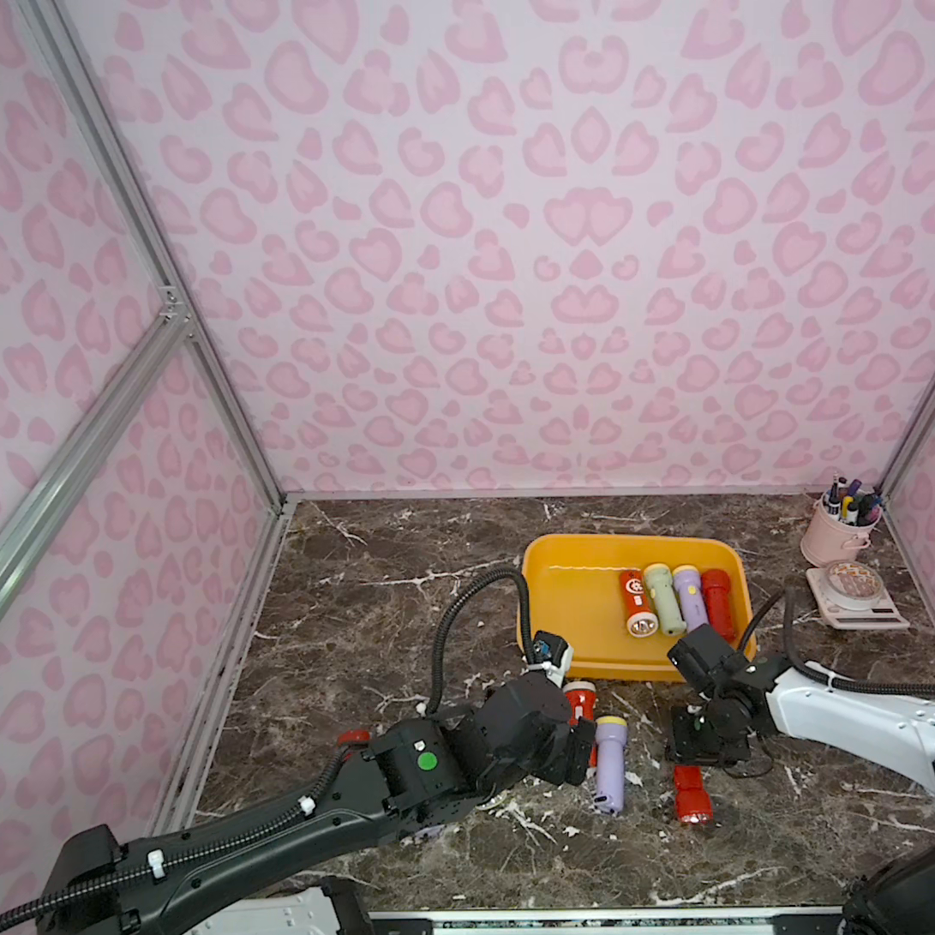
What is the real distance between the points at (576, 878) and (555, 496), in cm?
67.0
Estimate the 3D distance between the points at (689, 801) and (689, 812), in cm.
1.5
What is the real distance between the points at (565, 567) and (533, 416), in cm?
27.6
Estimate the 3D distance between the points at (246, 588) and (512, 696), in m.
0.808
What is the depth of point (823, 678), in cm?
60.6
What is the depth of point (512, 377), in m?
1.081
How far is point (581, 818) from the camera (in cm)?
85.2
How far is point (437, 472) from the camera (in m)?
1.236
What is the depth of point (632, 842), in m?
0.834
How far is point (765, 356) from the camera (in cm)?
105.2
